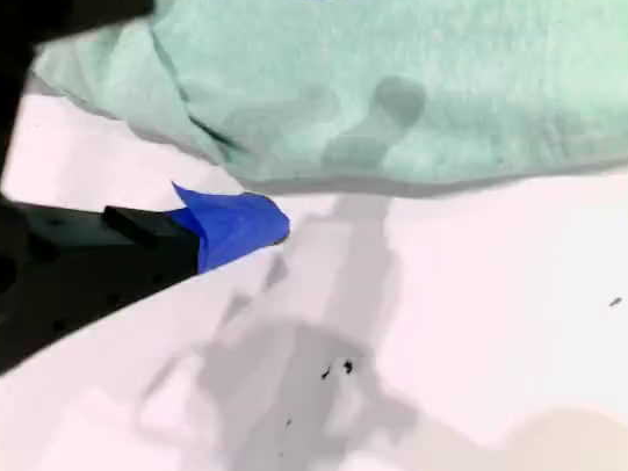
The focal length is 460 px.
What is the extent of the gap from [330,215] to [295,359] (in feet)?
0.120

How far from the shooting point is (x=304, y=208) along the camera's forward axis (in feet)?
0.385

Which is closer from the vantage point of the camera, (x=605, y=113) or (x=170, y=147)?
(x=605, y=113)

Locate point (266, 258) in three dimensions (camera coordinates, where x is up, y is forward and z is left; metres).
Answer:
(-0.006, 0.122, 0.013)

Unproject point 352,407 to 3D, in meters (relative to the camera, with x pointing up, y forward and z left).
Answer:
(-0.039, 0.102, -0.009)

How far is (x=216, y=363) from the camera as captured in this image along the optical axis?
127 mm

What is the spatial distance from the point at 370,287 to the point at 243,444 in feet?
0.181

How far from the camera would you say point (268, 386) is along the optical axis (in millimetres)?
116

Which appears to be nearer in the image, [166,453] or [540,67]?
[540,67]

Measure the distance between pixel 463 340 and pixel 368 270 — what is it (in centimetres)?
2.6

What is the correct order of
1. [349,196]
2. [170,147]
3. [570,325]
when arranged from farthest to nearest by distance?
[170,147] → [349,196] → [570,325]

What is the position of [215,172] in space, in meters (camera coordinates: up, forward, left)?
(0.019, 0.139, 0.030)

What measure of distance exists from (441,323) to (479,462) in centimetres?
2.7

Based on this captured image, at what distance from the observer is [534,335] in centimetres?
8.3

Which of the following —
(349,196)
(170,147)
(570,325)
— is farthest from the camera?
(170,147)

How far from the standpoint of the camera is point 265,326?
119 mm

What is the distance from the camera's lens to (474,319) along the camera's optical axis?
0.090m

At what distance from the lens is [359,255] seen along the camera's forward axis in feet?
0.350

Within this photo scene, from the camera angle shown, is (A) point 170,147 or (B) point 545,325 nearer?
(B) point 545,325

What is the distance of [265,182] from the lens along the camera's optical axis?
126 millimetres

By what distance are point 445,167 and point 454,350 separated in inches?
1.49

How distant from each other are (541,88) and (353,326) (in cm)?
6.2

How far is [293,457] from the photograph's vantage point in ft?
0.355
